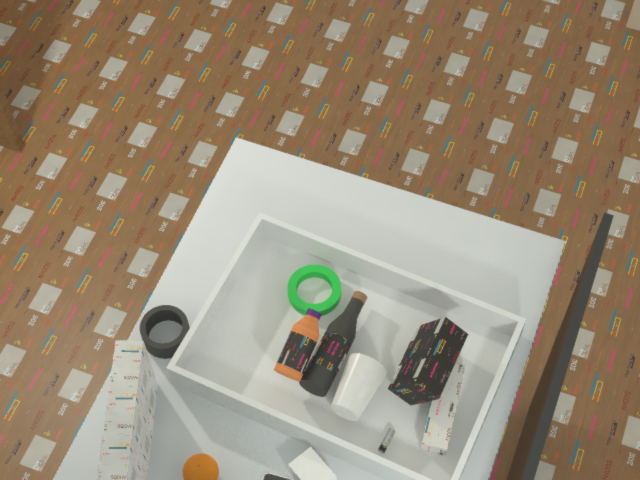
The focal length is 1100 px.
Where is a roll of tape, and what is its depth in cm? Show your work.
Location: (314, 273)
Opposite edges: (287, 290), (340, 290)
Size in the image = 340 − 287 = 53 px
Real size ≈ 11.1 cm
Depth = focal length × real size ÷ size in the image = 1100 × 11.1 ÷ 53 = 230.4 cm
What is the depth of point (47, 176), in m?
3.578
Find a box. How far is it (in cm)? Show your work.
Location: (443, 414)
Opposite edges: (433, 452), (450, 374)
Size in the image = √((450 − 433)² + (452 − 374)²) = 80 px
Real size ≈ 16.1 cm
Depth = focal length × real size ÷ size in the image = 1100 × 16.1 ÷ 80 = 221.4 cm
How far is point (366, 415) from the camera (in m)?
2.171
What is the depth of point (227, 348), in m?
2.251
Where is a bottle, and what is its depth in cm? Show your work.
Location: (333, 348)
Opposite edges: (310, 392), (361, 292)
Size in the image = √((361 − 310)² + (392 − 292)²) = 112 px
Real size ≈ 23.7 cm
Depth = focal length × real size ÷ size in the image = 1100 × 23.7 ÷ 112 = 232.8 cm
